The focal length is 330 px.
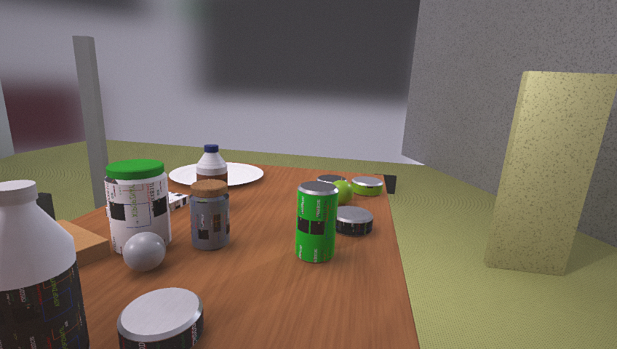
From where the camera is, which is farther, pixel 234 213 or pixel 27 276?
pixel 234 213

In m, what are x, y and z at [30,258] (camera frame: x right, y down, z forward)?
(-0.220, 0.067, 0.258)

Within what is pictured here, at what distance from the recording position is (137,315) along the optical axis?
34.1cm

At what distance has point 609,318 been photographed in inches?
66.61

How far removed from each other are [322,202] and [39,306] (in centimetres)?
33.8

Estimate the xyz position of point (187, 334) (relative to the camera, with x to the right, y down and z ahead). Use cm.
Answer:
(-12.4, 16.4, 33.4)

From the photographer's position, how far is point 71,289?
291 mm

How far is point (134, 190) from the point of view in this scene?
19.17 inches

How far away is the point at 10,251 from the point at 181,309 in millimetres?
162

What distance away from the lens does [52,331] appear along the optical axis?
278 mm

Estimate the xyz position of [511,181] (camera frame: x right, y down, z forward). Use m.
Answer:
(1.236, 0.042, 1.978)

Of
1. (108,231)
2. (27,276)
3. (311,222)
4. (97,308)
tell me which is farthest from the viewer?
(108,231)

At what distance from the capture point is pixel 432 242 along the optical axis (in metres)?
2.455

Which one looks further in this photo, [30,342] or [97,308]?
[97,308]

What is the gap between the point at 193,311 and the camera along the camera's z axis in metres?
0.351

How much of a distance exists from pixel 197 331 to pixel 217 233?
0.670ft

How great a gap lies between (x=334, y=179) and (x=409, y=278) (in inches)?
53.86

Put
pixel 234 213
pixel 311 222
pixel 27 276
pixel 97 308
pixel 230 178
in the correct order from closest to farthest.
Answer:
pixel 27 276
pixel 97 308
pixel 311 222
pixel 234 213
pixel 230 178

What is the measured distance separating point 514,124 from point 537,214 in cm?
57.9

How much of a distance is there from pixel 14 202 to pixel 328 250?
0.388 metres

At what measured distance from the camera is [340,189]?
76.9cm

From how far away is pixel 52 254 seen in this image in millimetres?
269
